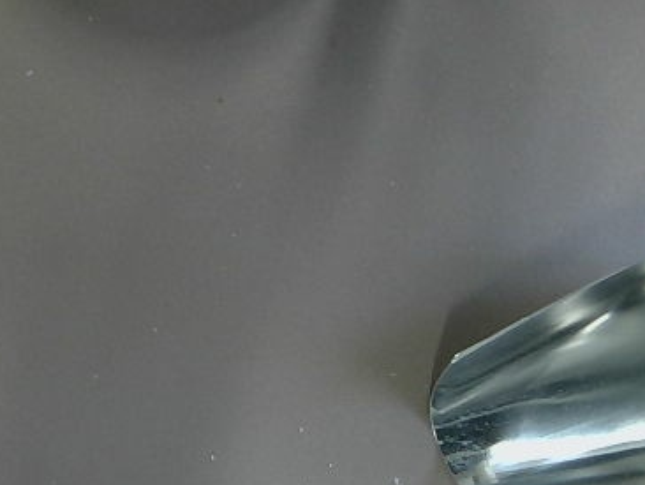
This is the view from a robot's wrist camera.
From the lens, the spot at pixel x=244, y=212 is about 330 millimeters away.
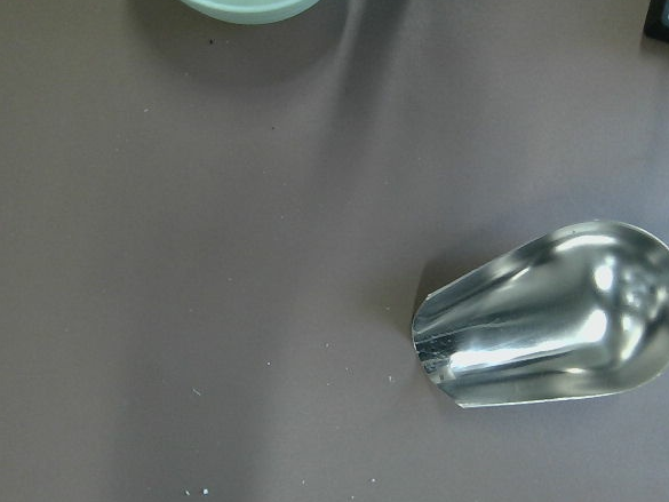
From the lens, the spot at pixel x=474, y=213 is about 328 millimeters away.
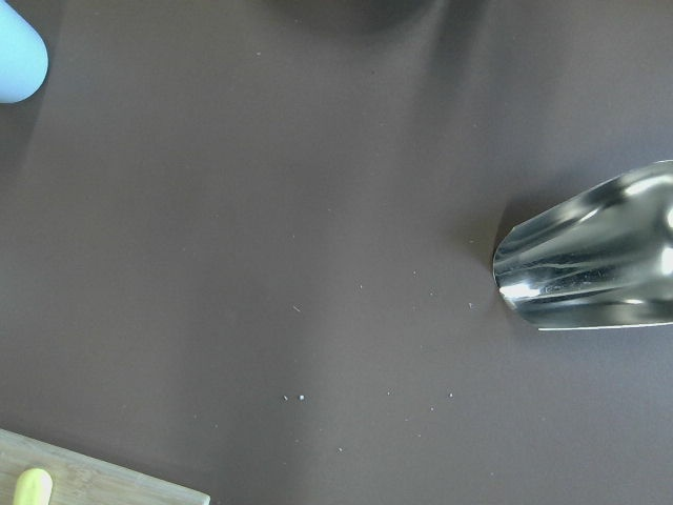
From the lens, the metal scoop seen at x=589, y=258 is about 315 millimeters away.
